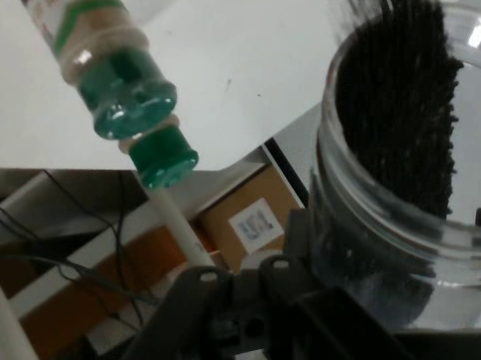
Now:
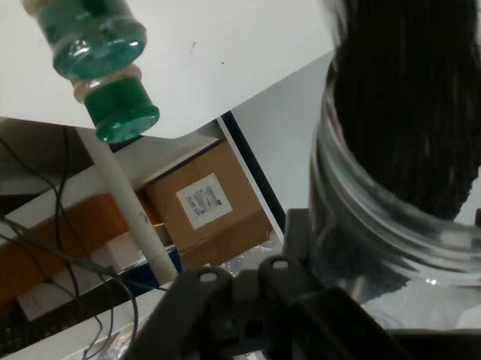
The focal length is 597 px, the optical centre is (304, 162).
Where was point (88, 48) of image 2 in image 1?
[124, 112]
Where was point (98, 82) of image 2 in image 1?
[140, 134]
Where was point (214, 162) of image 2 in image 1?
[262, 187]
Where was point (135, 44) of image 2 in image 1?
[168, 100]
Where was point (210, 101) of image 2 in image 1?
[250, 131]
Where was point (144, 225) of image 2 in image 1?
[200, 255]
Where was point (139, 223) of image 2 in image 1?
[194, 252]
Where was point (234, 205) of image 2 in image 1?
[285, 227]
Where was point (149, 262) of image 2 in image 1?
hidden
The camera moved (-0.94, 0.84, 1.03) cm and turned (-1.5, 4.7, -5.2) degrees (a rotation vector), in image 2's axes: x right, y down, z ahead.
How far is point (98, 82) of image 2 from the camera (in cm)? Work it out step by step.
Same point in image 1: (140, 134)
Lens distortion: small
Without the rotation = (140, 134) rotated by (1.5, -4.7, 5.2) degrees = (90, 100)
Shift in y = 100 - 82 = 18 px
Pixels from centre = 100 - 162 = -62 px
Depth = (focal length · move down - pixels from centre · move ahead) / shift = (597 · 0.84 - (-62) · 1.03) / 18 = (501.48 - (-63.86)) / 18 = 565.34 / 18 = 31.4 cm
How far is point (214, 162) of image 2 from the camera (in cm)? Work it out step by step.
Same point in image 1: (262, 187)
Lens distortion: small
Without the rotation = (262, 187) rotated by (1.5, -4.7, 5.2) degrees = (211, 165)
Shift in x = 211 - 214 = -3 px, too small to triangulate
Estimated depth ≈ 132.0 cm
